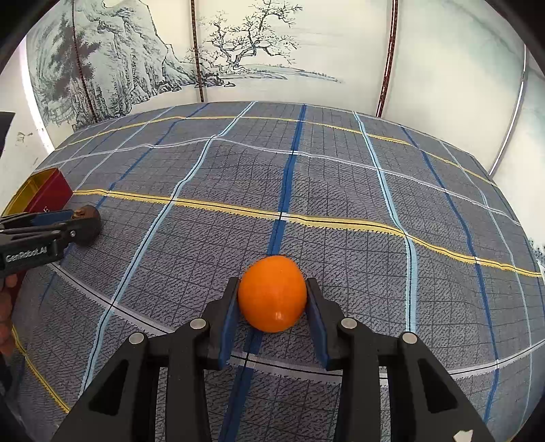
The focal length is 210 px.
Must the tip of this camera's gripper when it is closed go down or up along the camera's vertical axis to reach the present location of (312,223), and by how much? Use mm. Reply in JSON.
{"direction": "up", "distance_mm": 42}

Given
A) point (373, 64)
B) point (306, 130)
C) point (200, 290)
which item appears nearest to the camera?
point (200, 290)

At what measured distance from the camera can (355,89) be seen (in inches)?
15.68

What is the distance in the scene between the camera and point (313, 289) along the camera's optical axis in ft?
0.338

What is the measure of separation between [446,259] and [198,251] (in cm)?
20.6

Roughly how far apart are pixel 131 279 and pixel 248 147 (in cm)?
19.2

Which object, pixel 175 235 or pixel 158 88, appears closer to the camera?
pixel 175 235

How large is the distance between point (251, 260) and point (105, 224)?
158 millimetres

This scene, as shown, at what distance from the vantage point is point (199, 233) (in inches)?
6.13

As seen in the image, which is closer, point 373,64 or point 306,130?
point 306,130

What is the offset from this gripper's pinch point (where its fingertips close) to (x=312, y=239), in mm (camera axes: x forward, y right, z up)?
(21, 29, 30)

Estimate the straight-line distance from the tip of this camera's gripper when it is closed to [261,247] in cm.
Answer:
3.1

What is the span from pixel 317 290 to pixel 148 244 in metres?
0.133

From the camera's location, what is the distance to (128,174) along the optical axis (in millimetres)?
215

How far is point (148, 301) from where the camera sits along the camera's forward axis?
0.119 metres

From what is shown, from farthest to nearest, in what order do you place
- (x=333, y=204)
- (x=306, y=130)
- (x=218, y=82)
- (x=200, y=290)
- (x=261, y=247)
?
(x=218, y=82) → (x=306, y=130) → (x=333, y=204) → (x=261, y=247) → (x=200, y=290)

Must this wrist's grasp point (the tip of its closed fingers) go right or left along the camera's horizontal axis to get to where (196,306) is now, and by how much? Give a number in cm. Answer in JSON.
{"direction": "left", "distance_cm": 4.7}

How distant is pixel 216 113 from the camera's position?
33.6 cm

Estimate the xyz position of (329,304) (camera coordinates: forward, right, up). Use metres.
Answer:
(0.092, 0.027, -0.035)

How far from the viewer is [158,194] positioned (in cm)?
18.7

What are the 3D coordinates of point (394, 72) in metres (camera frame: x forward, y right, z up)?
(0.325, 0.295, 0.379)

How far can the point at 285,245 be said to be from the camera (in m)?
0.148

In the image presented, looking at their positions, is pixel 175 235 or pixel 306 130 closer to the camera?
pixel 175 235

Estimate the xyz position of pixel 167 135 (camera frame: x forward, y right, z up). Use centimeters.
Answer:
(28.1, -16.6, 15.2)

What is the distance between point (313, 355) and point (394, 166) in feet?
0.774

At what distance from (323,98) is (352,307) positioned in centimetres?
50.4

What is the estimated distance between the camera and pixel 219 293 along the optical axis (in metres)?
0.125
